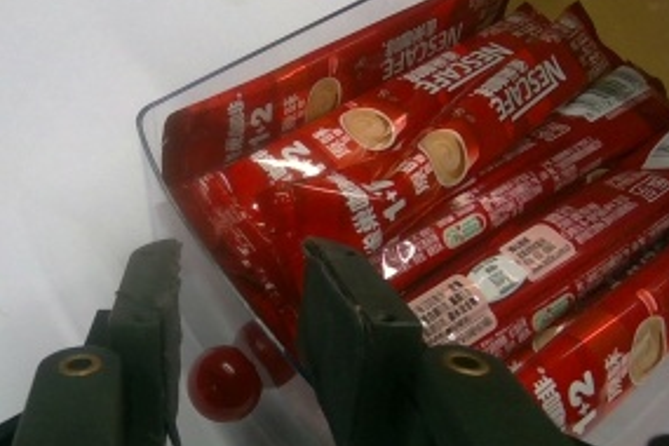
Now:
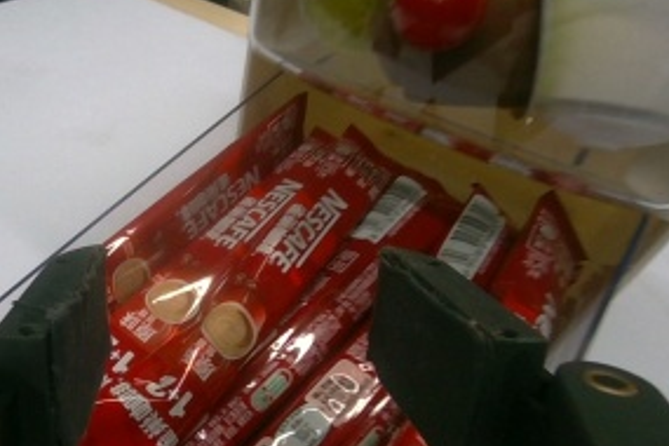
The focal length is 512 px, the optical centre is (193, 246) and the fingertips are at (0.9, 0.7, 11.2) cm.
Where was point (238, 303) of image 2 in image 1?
[457, 133]
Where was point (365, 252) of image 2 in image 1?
[578, 127]
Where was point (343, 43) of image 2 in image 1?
out of view
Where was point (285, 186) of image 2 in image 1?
[491, 49]
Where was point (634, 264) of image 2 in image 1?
out of view
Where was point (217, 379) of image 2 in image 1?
[427, 197]
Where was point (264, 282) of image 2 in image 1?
[481, 122]
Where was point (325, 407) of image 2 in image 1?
[521, 260]
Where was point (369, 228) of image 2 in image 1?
[584, 107]
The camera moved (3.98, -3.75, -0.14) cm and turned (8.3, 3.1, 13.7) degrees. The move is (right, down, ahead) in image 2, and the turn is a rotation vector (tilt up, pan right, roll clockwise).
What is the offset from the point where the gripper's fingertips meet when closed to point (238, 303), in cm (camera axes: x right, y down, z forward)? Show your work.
Same point in image 1: (457, 133)
Lens distortion: small
Without the rotation = (457, 133) rotated by (-8.3, -3.1, -13.7) degrees = (393, 157)
Shift in x = 393 - 238 = 155 px
Pixels from centre = 393 - 193 = 200 px
Depth = (focal length × move right - pixels from centre × move ahead) / shift = (512 × 3.98 - 200 × (-0.14)) / 155 = (2037.76 - (-28)) / 155 = 2065.76 / 155 = 13.3 cm
Right of the camera = (x - centre x) × depth / focal length = (238 - 193) × 13.3 / 512 = 1.2 cm
Down from the camera = (y - centre y) × depth / focal length = (303 - 246) × 13.3 / 512 = 1.5 cm
Offset = (right, down, depth) - fingertips = (1.2, 1.5, 13.3) - (0.9, 0.7, 11.2) = (0.3, 0.8, 2.1) cm
Is that point where the fingertips would close? no
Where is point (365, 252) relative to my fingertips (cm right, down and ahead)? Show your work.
Same point in image 1: (578, 127)
Lens distortion: small
Without the rotation = (578, 127) rotated by (-8.3, -3.1, -13.7) degrees = (497, 127)
Shift in x = 497 - 365 = 132 px
Pixels from centre = 497 - 193 = 304 px
Depth = (focal length × move right - pixels from centre × move ahead) / shift = (512 × 3.98 - 304 × (-0.14)) / 132 = (2037.76 - (-42.56)) / 132 = 2080.32 / 132 = 15.8 cm
Right of the camera = (x - centre x) × depth / focal length = (365 - 193) × 15.8 / 512 = 5.3 cm
Down from the camera = (y - centre y) × depth / focal length = (252 - 246) × 15.8 / 512 = 0.2 cm
Offset = (right, down, depth) - fingertips = (5.3, 0.2, 15.8) - (0.9, 0.7, 11.2) = (4.4, -0.5, 4.6) cm
Is that point where the fingertips would close? no
